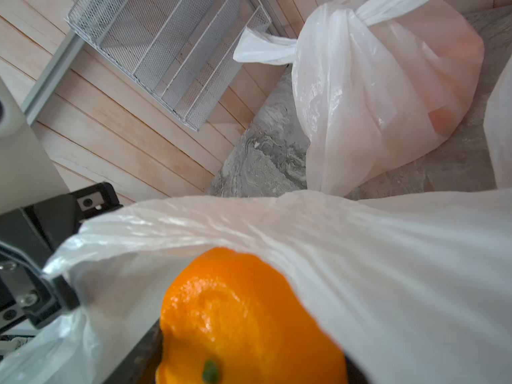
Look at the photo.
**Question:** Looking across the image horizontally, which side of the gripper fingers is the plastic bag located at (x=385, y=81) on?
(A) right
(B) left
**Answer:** (A) right

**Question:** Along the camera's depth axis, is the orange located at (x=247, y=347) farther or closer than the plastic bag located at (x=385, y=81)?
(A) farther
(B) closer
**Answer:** (B) closer

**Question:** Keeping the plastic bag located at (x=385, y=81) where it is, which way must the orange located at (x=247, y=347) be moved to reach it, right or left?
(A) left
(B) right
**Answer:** (B) right

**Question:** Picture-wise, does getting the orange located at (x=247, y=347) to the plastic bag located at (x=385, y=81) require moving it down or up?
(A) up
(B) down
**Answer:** (A) up

